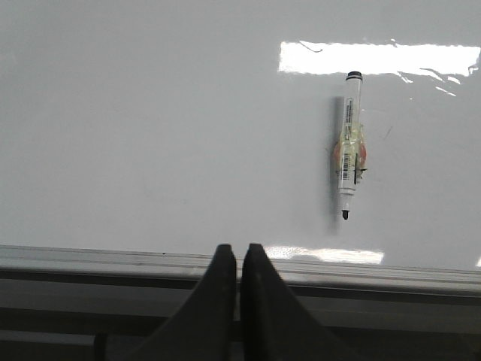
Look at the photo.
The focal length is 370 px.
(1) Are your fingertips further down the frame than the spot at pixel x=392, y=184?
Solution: Yes.
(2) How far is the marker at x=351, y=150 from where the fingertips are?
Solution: About 24 cm from the marker at x=351, y=150.
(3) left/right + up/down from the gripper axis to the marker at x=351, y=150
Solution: Go 10 cm right and 3 cm down.
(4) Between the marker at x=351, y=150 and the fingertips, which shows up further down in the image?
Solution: The fingertips are further down in the image.
